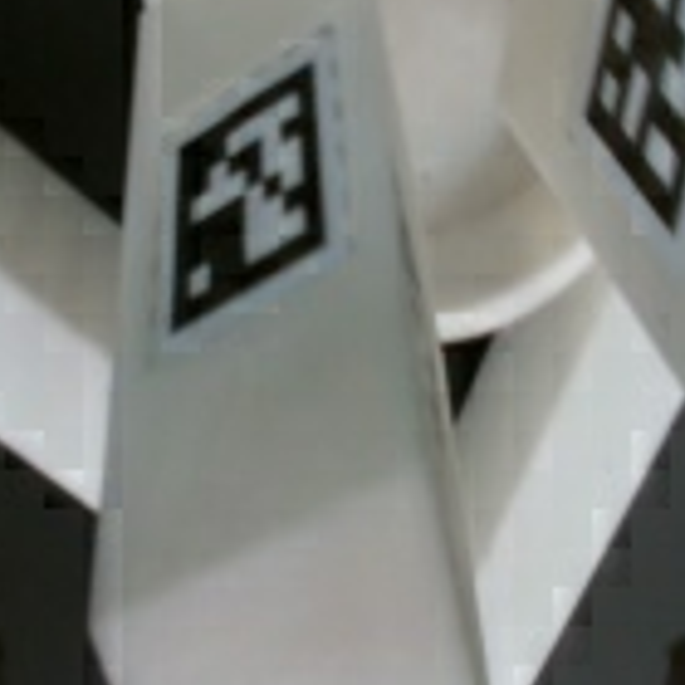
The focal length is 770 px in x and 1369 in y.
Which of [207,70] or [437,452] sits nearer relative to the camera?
[437,452]

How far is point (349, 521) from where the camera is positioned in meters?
0.073

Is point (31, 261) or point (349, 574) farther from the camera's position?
point (31, 261)

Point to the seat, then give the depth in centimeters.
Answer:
(467, 110), 15.8 centimeters

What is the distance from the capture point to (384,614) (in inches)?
2.99

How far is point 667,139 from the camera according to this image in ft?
0.324

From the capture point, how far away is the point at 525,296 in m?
0.146

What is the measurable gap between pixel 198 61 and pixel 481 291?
6.4 cm

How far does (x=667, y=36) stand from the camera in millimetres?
99

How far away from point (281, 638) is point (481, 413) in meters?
0.109

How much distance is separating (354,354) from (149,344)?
0.087 ft

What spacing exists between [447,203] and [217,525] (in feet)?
0.317

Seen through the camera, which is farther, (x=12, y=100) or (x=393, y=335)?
(x=12, y=100)

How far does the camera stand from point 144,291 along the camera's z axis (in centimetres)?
9.4

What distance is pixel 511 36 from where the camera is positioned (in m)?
0.132

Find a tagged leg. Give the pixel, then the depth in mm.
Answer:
(261, 305), 86 mm

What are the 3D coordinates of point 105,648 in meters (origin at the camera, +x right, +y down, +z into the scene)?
(-0.024, 0.017, 0.076)

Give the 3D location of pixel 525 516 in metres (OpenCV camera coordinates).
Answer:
(0.037, 0.020, 0.159)

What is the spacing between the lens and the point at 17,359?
144 millimetres
